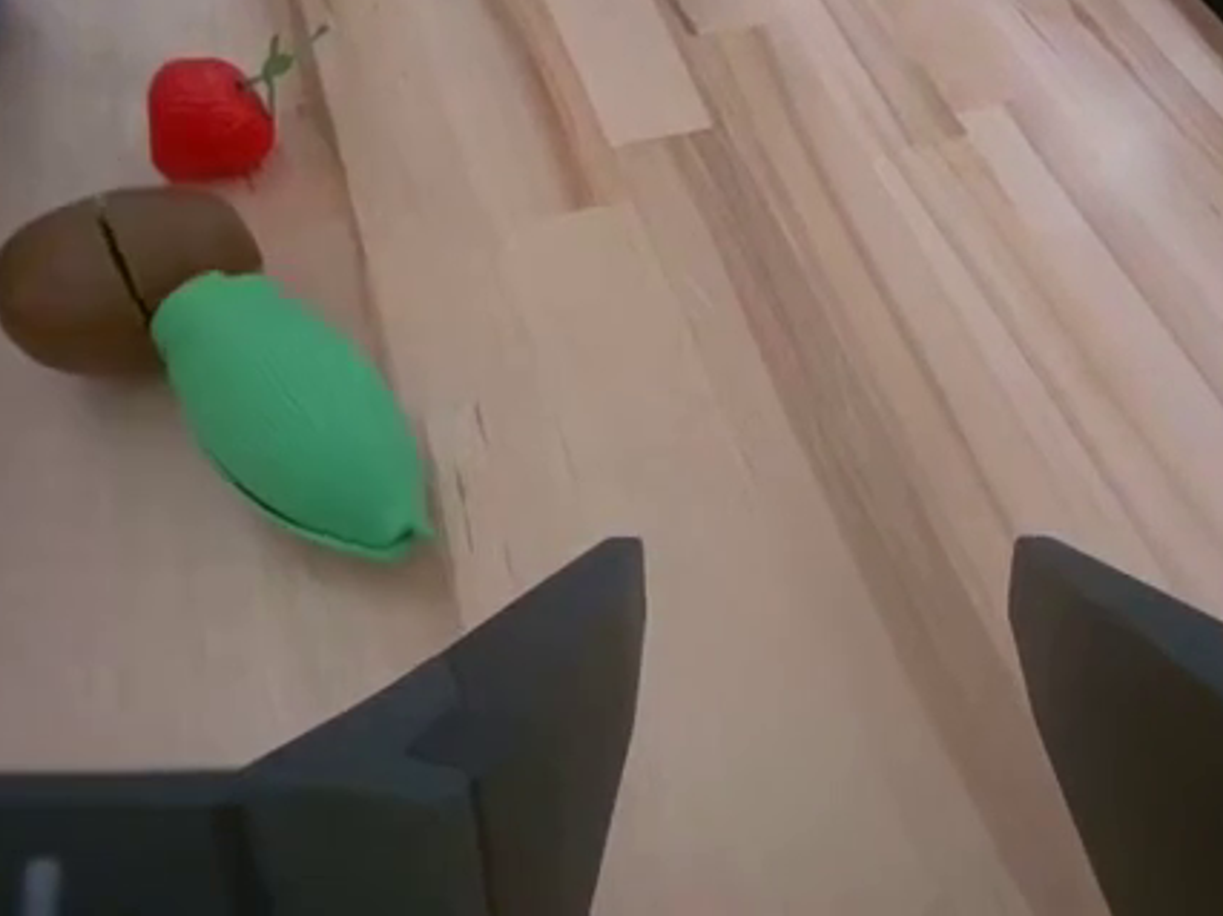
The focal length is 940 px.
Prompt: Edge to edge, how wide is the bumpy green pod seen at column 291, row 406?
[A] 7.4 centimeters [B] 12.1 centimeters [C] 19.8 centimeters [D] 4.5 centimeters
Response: [D] 4.5 centimeters

